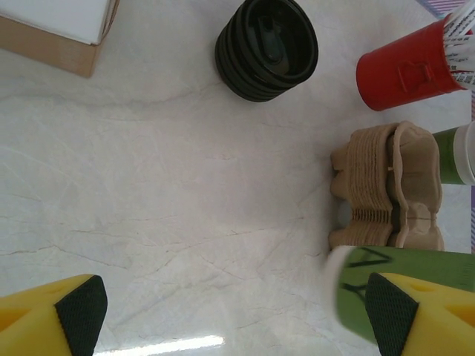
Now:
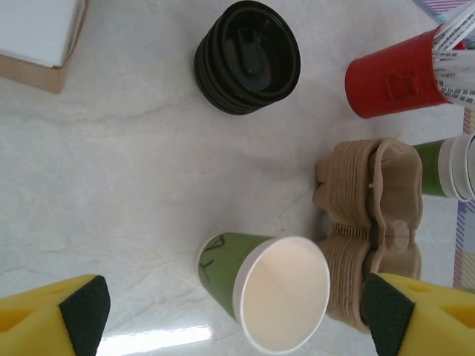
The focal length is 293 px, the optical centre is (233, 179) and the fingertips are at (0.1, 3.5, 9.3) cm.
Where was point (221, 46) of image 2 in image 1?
[245, 29]
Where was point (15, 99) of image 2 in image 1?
[49, 82]
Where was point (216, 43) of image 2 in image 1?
[240, 26]
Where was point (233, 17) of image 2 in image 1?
[254, 4]
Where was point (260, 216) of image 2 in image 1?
[280, 204]
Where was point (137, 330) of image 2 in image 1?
[163, 315]
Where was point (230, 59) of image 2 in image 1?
[253, 43]
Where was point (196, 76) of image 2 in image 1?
[217, 64]
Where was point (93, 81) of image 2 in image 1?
[121, 67]
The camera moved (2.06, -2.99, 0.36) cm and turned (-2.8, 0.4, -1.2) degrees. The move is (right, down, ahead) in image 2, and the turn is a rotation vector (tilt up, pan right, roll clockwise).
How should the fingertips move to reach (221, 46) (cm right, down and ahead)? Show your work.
Same point in image 1: (245, 29)
Lens distortion: small
Without the rotation = (245, 29) rotated by (2.8, -0.4, 1.2) degrees = (247, 11)
Shift in y = 11 - 46 = -35 px
Pixels from centre = 11 - 179 = -168 px
Depth = (focal length * move down - pixels from centre * move ahead) / shift = (293 * (-2.99) - (-168) * 0.36) / (-35) = (-876.07 - (-60.48)) / (-35) = -815.59 / (-35) = 23.3 cm
Right of the camera = (x - centre x) * depth / focal length = (221 - 233) * 23.3 / 293 = -1.0 cm
Down from the camera = (y - centre y) * depth / focal length = (46 - 179) * 23.3 / 293 = -10.6 cm
Offset = (right, down, depth) - fingertips = (-1.0, -10.6, 23.3) - (0.1, 3.5, 9.3) = (-1.1, -14.1, 14.0) cm
Between the fingers? no
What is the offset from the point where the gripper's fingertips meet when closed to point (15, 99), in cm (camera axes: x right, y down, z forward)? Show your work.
Same point in image 1: (49, 82)
Lens distortion: small
Without the rotation = (49, 82) rotated by (2.8, -0.4, 1.2) degrees = (45, 61)
Shift in y = 61 - 99 = -38 px
Pixels from centre = 61 - 179 = -118 px
Depth = (focal length * move down - pixels from centre * move ahead) / shift = (293 * (-2.99) - (-118) * 0.36) / (-38) = (-876.07 - (-42.48)) / (-38) = -833.59 / (-38) = 21.9 cm
Right of the camera ≈ -16.5 cm
Down from the camera ≈ -6.1 cm
Offset = (right, down, depth) - fingertips = (-16.5, -6.1, 21.9) - (0.1, 3.5, 9.3) = (-16.6, -9.6, 12.6) cm
Between the fingers? no
